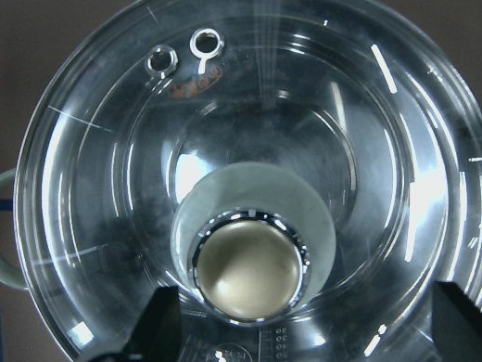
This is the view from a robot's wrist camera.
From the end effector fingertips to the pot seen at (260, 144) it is 6.0in.
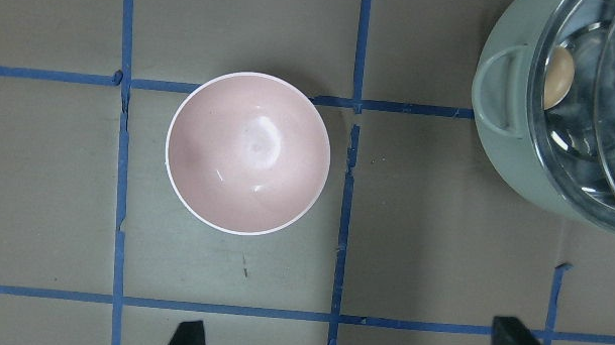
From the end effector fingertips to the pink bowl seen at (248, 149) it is 13.2in.
